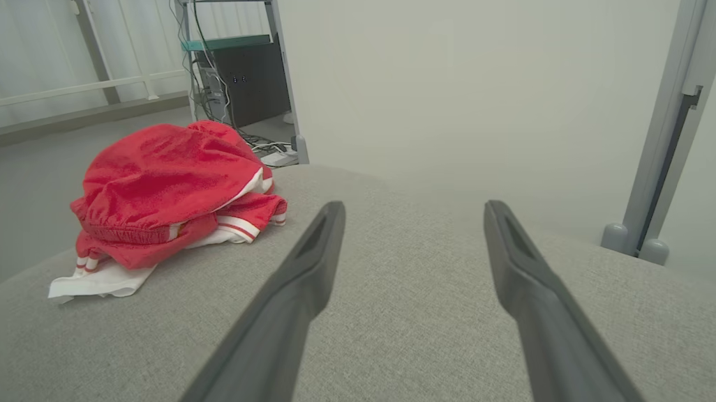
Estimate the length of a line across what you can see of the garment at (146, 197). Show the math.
Actual span ≈ 13.4 cm
Endpoints: (123, 138), (170, 255)
Apparent span = √((170 - 123)² + (255 - 138)²) = 126 px
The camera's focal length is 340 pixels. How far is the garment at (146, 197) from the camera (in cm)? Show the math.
Depth = focal length × actual span / apparent span = 340 × 13.4 / 126 = 36.2 cm
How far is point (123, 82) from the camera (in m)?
2.352
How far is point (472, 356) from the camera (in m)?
0.243
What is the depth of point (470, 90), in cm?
71.7
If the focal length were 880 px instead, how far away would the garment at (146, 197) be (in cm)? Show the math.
Depth = focal length × actual span / apparent span = 880 × 13.4 / 126 = 93.6 cm
